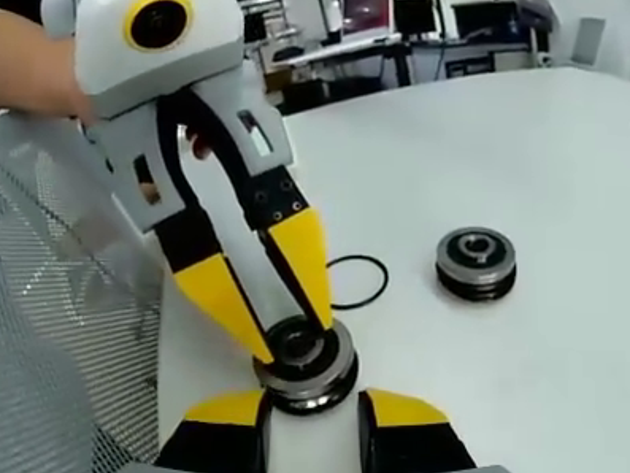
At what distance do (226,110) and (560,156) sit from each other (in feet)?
1.005

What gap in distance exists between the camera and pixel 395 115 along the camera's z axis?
46.5 cm

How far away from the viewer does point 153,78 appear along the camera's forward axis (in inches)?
4.43

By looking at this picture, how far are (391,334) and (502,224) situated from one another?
112 mm

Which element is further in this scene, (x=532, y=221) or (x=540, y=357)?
(x=532, y=221)

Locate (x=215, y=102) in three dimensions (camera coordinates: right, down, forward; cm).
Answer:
(-4.5, -6.0, 13.8)

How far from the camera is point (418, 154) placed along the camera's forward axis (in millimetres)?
318

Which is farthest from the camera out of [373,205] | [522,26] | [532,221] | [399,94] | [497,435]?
[522,26]

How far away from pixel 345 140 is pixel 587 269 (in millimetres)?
315

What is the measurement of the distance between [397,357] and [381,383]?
15mm

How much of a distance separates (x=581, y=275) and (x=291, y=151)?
16.7 cm

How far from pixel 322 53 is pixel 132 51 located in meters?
0.614

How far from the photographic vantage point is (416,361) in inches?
5.21

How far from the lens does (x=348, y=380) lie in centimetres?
12.1

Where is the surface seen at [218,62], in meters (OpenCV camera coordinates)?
(-0.043, -0.076, 0.129)

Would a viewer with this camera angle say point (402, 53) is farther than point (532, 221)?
Yes

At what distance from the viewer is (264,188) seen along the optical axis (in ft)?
0.439

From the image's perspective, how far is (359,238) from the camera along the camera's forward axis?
0.711 ft

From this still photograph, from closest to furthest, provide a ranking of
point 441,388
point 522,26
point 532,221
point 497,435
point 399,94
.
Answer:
1. point 497,435
2. point 441,388
3. point 532,221
4. point 399,94
5. point 522,26

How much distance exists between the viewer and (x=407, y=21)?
2077 mm

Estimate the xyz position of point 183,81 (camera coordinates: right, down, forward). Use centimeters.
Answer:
(-5.8, -6.7, 12.8)

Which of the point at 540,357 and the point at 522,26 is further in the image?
the point at 522,26

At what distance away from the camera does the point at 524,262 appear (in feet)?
0.532
